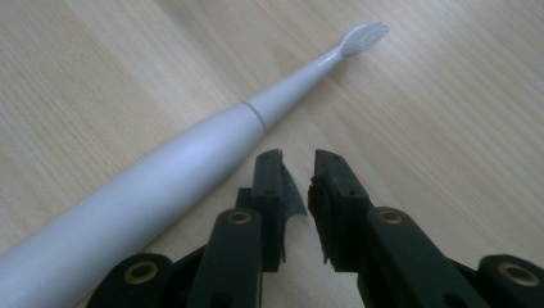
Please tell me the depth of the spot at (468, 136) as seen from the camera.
Roughly 0.151 meters.
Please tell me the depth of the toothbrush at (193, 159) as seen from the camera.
Roughly 0.108 meters.
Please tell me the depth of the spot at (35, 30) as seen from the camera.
Roughly 0.122 meters.
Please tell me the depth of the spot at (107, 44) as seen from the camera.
Roughly 0.126 meters.
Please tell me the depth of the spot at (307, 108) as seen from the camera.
Roughly 0.137 meters.
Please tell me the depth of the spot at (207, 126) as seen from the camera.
Roughly 0.115 meters.
